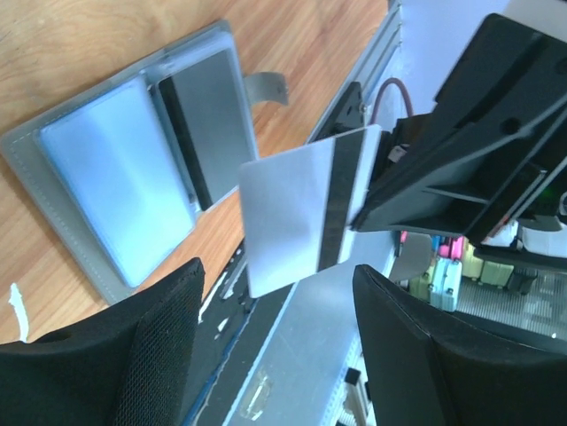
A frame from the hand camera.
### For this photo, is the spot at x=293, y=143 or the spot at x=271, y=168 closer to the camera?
The spot at x=271, y=168

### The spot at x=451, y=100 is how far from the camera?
18.4 centimetres

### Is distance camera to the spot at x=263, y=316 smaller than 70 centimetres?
Yes

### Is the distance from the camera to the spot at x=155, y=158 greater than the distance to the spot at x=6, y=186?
Yes

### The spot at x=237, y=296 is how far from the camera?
33.0 centimetres

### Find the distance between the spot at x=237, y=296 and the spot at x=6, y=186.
20.9 centimetres

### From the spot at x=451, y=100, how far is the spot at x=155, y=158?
15.2 centimetres

